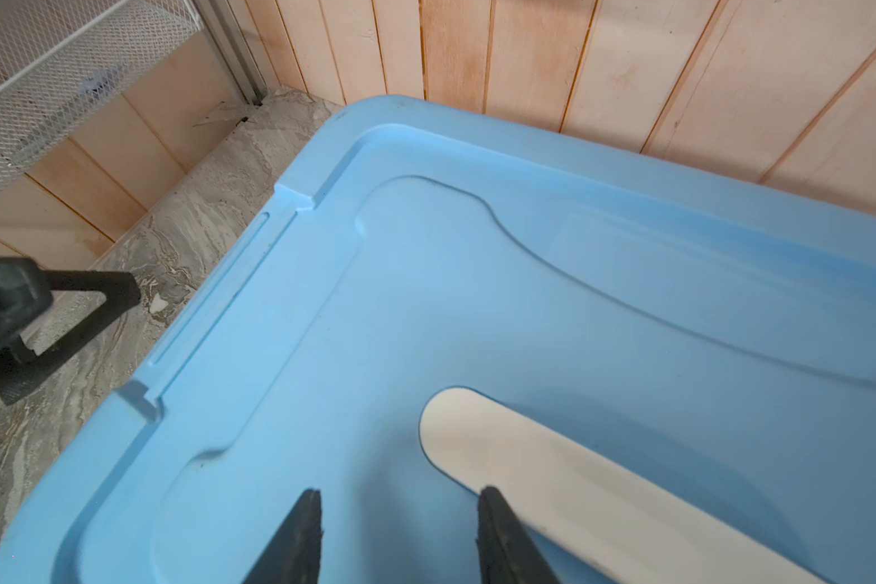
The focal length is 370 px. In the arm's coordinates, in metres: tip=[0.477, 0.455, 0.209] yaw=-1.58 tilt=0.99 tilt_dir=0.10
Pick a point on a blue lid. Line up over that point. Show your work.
Blue lid: at (721, 327)
Where the gripper would land: (401, 509)
Error right in the image ≈ 0.099 m
Error up in the image ≈ 0.043 m
Image right, in the arm's axes = (cos(yaw), sin(yaw)) = (cos(-1.58), sin(-1.58)) = (-0.009, -1.000)
Image up, in the arm's axes = (-sin(yaw), cos(yaw)) = (1.000, -0.009)
Move = error right · image right + error up · image up = 0.099 · (-0.009, -1.000) + 0.043 · (1.000, -0.009) = (0.042, -0.099) m
New position = tip + move = (0.477, 0.455) + (0.042, -0.099) = (0.519, 0.356) m
Distance to move = √(0.042² + (-0.099)²) = 0.108 m
Lined up to begin with (within 0.02 m)? 0.108 ≥ 0.02, so no
